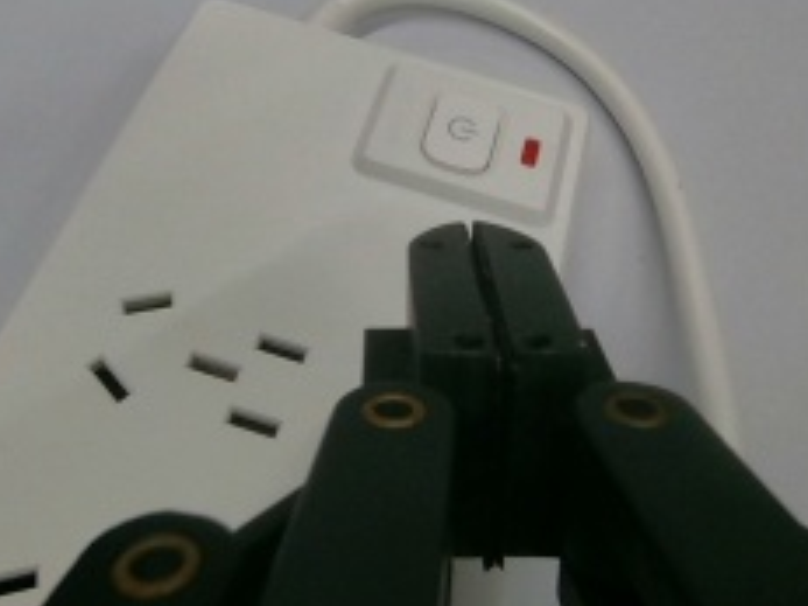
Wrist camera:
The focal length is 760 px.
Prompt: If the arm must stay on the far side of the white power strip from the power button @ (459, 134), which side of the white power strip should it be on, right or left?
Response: left

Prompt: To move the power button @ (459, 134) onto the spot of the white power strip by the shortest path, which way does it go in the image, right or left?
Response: left

